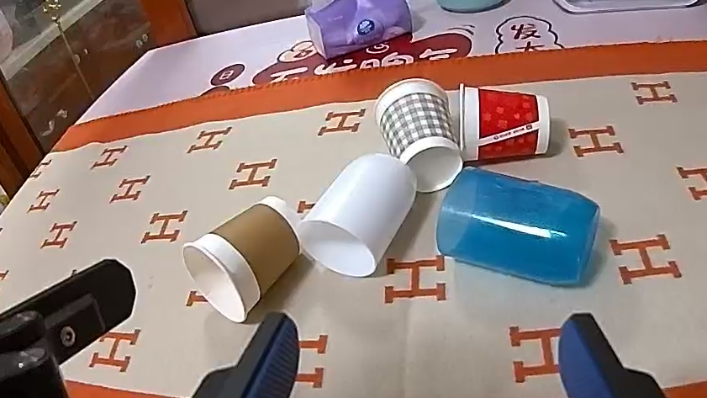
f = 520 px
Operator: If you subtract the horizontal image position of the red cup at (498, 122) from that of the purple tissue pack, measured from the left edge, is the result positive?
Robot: no
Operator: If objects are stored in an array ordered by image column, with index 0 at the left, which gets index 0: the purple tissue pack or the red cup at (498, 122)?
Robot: the purple tissue pack
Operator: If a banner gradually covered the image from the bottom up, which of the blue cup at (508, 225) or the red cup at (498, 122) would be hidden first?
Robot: the blue cup
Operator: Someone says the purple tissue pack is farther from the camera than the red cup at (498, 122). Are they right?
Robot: yes
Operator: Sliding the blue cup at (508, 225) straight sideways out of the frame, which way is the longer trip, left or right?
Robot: left
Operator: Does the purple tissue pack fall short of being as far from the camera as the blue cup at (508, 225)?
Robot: no
